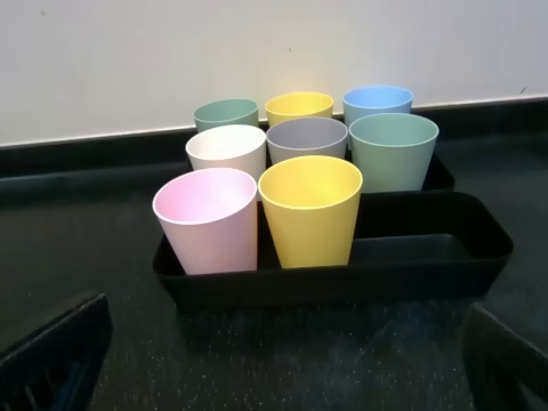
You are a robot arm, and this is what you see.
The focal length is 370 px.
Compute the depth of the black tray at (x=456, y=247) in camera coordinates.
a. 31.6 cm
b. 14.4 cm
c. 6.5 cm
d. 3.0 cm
a

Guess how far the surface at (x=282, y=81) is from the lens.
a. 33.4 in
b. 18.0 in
b

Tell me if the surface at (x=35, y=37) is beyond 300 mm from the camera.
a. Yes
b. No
a

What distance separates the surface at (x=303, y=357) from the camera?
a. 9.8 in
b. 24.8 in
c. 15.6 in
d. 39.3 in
a

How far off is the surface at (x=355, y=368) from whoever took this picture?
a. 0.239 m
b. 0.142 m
a

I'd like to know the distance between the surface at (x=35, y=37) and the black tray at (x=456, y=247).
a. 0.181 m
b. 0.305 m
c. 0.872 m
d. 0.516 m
d

